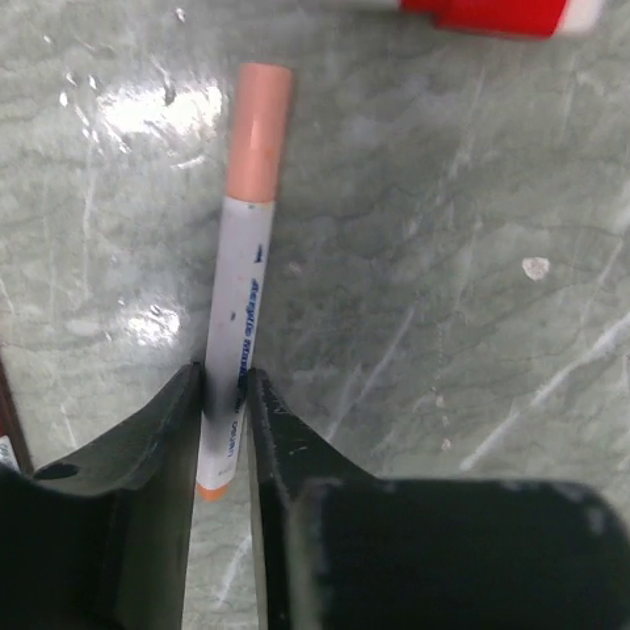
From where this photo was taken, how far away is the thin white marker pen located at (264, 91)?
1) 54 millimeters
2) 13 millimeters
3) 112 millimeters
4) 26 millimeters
3
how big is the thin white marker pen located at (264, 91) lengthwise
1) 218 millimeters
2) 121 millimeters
2
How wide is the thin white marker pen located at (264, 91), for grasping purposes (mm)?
12 millimeters
